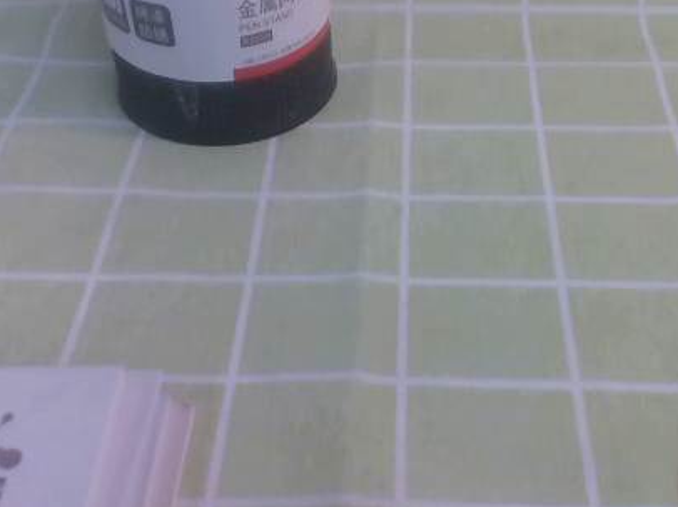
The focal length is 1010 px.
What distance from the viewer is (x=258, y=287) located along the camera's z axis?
304 millimetres

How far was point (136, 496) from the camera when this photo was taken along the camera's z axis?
243 millimetres

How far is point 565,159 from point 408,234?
66 mm

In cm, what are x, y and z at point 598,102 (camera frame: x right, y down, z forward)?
(9.5, -5.5, 36.6)

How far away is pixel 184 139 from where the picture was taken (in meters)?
0.356

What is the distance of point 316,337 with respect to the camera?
0.946 ft

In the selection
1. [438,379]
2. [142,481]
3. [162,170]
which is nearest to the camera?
[142,481]

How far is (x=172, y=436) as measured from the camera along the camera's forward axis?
0.261 m

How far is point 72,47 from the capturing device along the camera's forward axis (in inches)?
15.96

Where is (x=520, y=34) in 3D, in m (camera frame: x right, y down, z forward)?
(0.073, -0.088, 0.401)

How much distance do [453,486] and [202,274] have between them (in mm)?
105

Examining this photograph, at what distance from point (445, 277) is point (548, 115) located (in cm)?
9.2

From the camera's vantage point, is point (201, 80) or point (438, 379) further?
point (201, 80)

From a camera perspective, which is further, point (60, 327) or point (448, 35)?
point (448, 35)

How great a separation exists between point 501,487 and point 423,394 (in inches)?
1.37

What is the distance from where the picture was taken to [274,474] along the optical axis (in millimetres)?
255

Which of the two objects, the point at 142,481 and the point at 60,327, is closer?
the point at 142,481

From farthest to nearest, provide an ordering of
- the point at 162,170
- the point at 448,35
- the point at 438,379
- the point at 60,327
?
the point at 448,35 → the point at 162,170 → the point at 60,327 → the point at 438,379

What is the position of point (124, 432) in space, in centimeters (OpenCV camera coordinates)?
(-5.3, 4.4, 25.3)

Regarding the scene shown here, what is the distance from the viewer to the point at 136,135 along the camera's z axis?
36.1 cm

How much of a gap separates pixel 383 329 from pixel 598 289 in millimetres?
66

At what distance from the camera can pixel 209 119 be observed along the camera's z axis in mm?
349

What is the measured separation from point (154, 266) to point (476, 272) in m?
0.099
